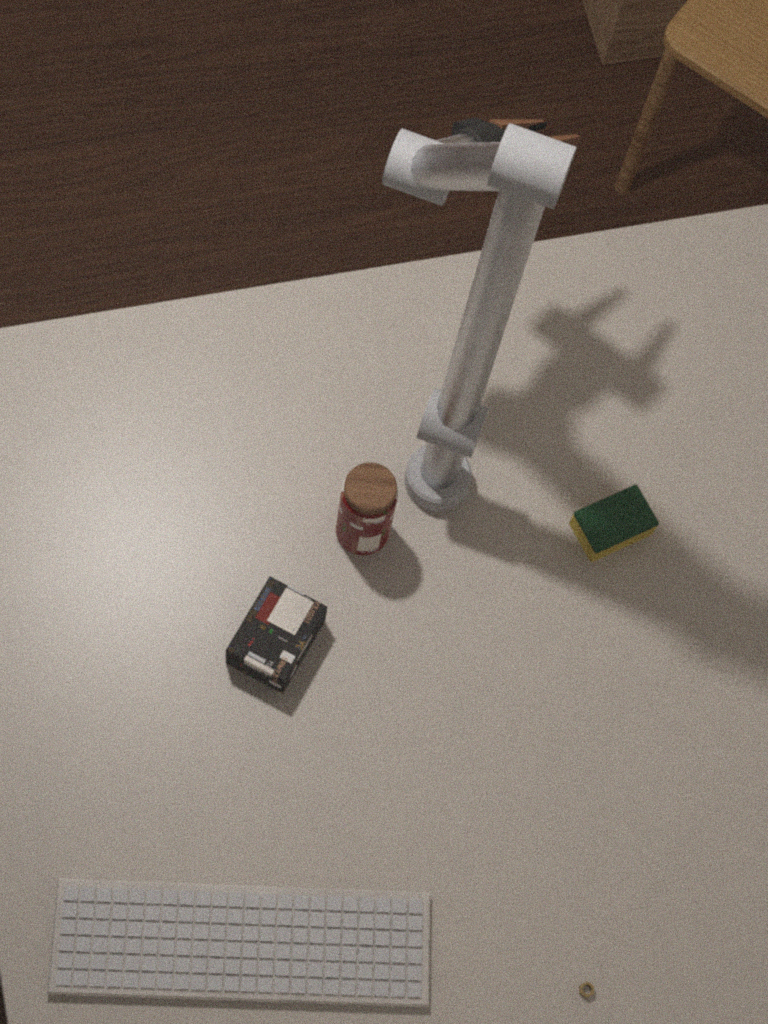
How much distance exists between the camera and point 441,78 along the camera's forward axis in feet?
11.411

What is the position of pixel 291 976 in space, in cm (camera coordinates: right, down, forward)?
(-10.6, 53.2, 208.7)

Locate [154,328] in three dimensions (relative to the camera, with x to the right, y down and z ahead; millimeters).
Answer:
(-302, -241, 2393)

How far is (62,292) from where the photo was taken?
3245 mm

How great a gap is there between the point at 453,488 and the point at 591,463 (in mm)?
197

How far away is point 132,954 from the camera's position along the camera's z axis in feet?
6.830

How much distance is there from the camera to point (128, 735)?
2.190 metres

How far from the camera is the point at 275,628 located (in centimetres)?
219.4

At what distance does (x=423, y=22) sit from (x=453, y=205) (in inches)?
16.12

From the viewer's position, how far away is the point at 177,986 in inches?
81.48

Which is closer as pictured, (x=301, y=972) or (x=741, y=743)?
(x=301, y=972)

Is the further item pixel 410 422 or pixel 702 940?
pixel 410 422

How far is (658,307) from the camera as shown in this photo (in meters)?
2.466

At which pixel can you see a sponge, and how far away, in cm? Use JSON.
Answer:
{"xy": [613, 523], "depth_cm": 230.0}

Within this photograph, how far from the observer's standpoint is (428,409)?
214.5 centimetres

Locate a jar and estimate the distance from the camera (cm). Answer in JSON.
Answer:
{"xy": [366, 508], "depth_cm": 216.0}

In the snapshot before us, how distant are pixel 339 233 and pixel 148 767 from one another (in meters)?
1.430

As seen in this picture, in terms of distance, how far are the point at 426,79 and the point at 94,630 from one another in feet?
5.360

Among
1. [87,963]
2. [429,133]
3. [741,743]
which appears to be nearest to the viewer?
[87,963]
